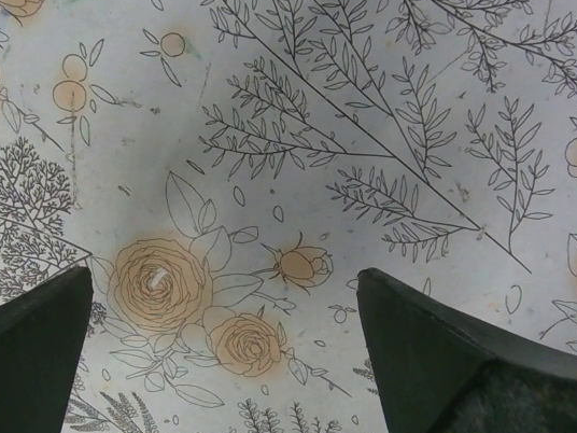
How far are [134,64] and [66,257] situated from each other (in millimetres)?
78

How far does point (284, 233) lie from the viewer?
6.80 inches

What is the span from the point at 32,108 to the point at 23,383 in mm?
108

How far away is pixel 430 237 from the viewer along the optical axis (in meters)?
0.174

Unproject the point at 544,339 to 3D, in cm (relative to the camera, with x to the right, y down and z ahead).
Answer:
(9.3, 4.5, 18.3)

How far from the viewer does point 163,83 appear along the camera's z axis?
160 millimetres

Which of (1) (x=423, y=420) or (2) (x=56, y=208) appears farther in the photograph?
(2) (x=56, y=208)

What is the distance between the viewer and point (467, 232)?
0.571 ft

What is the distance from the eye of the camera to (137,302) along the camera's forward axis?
177 mm

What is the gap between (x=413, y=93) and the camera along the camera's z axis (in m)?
0.163

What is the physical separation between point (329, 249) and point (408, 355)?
0.066 meters

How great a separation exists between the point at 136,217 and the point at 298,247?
6.2cm

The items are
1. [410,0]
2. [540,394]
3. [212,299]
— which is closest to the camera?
[540,394]

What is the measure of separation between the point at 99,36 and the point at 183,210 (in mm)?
68

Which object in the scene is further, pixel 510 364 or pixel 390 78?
pixel 390 78

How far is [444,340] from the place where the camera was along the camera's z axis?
9.5cm

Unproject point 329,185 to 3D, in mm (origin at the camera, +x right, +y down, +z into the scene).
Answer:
(14, -11, 169)

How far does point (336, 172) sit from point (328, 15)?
52 millimetres

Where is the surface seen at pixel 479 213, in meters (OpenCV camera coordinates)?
(0.066, -0.001, 0.173)

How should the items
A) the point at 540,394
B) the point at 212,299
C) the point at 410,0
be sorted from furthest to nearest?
the point at 212,299
the point at 410,0
the point at 540,394

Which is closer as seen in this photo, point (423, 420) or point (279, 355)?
point (423, 420)

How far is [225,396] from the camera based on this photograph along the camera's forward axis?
0.187 meters

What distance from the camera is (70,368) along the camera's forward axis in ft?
0.399
